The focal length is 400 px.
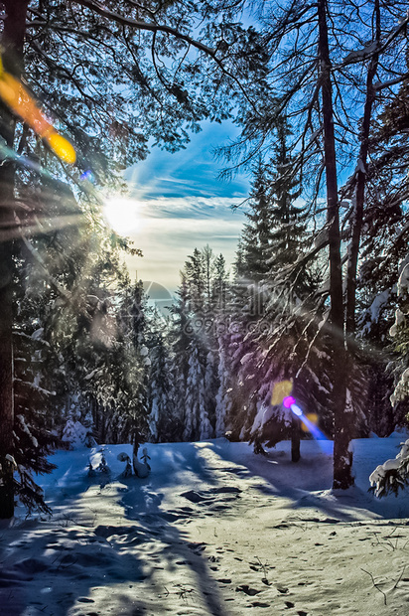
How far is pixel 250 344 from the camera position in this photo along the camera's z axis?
18.3 m

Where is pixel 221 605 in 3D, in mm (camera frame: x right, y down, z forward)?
(161, 2762, 3678)

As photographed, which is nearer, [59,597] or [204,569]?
[59,597]

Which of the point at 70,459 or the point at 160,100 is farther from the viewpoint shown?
the point at 70,459

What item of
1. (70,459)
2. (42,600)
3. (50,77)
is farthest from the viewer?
(70,459)

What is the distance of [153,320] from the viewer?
4047 cm

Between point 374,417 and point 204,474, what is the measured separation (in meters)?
26.2

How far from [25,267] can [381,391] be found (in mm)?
23395

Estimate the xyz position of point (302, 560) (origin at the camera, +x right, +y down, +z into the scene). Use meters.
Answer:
(1.23, 3.19, 4.99)

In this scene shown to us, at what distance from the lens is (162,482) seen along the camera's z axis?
45.9 ft

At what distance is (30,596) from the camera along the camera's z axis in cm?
338

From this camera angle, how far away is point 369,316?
10562 millimetres

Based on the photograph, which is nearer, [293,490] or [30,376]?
[30,376]

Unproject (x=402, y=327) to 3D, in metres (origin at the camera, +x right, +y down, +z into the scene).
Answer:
(2.55, 0.25, 5.09)

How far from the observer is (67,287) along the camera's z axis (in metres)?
7.57

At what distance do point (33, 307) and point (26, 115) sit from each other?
3907 millimetres

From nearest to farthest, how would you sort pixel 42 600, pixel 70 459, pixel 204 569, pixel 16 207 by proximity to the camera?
pixel 42 600 < pixel 204 569 < pixel 16 207 < pixel 70 459

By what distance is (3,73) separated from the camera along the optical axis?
5.90 meters

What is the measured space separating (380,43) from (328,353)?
8407mm

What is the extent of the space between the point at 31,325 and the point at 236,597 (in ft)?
26.5

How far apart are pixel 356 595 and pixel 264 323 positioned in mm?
8578

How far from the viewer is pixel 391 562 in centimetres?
396

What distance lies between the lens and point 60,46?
7.91 metres
